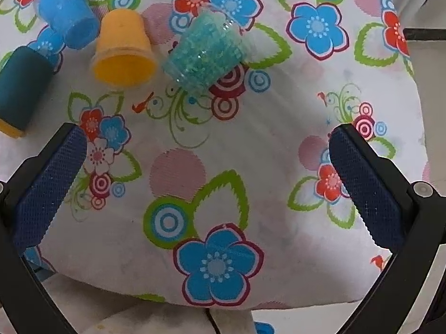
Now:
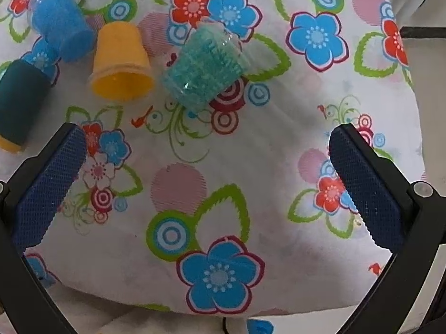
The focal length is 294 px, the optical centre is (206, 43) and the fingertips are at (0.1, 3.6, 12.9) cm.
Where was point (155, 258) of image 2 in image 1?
[152, 245]
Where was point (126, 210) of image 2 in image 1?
[124, 195]
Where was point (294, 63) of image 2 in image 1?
[295, 52]
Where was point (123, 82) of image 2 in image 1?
[125, 66]
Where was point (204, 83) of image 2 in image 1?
[204, 66]
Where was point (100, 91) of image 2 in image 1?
[102, 75]
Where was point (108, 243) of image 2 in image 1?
[105, 230]
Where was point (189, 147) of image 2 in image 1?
[188, 133]
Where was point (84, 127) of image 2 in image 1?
[85, 114]
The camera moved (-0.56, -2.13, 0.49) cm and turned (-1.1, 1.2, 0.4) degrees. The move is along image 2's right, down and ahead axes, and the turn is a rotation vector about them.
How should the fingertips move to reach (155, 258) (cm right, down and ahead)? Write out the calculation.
Match in image 1: (152, 245)
Lens distortion: too large to triangulate
Depth ≈ 23.8 cm
Right of the camera ≈ -5.2 cm
Down from the camera ≈ 22.1 cm
Offset = (right, down, depth) − fingertips = (-5.2, 22.1, 23.8) − (0.1, 3.6, 12.9) = (-5.3, 18.5, 10.9) cm
Between the fingers? no
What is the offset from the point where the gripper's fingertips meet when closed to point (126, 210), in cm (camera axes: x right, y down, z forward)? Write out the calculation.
Match in image 1: (124, 195)
Lens distortion: too large to triangulate
Depth ≈ 26.6 cm
Right of the camera ≈ -8.4 cm
Down from the camera ≈ 17.7 cm
Offset = (right, down, depth) − fingertips = (-8.4, 17.7, 26.6) − (0.1, 3.6, 12.9) = (-8.5, 14.1, 13.7) cm
Between the fingers? no
